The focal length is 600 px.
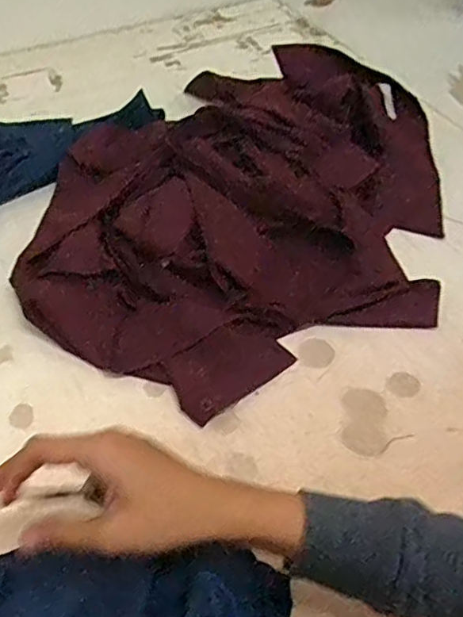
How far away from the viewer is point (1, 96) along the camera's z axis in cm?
99.9

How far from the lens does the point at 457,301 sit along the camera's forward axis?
646 millimetres

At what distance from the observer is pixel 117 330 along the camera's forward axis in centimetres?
59.1

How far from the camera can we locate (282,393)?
56.8 cm

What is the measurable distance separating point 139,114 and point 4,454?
0.513 meters

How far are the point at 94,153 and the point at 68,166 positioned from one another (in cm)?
3.9

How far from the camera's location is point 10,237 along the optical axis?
0.727 m

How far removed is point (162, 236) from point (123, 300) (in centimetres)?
7.7

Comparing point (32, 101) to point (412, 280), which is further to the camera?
point (32, 101)

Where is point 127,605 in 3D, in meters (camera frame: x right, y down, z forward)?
(-0.067, 0.191, 0.369)

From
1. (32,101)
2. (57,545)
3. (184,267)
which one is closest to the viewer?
(57,545)

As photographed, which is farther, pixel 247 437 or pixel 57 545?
pixel 247 437

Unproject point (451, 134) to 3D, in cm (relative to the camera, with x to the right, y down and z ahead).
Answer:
(29.1, -23.0, 85.8)

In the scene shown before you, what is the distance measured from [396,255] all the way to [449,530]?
379 mm

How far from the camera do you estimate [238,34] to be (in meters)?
1.160

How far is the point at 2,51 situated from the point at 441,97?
762 mm

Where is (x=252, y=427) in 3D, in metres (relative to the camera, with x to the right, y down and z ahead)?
(0.018, 0.108, 0.538)

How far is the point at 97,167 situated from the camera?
2.571 feet

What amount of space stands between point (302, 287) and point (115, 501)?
0.367 metres

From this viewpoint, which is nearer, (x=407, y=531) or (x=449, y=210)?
(x=407, y=531)

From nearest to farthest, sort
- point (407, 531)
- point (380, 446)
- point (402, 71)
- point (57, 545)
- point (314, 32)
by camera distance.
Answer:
point (57, 545)
point (407, 531)
point (380, 446)
point (314, 32)
point (402, 71)

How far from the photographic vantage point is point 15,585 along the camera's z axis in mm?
382

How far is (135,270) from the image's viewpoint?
61.4cm
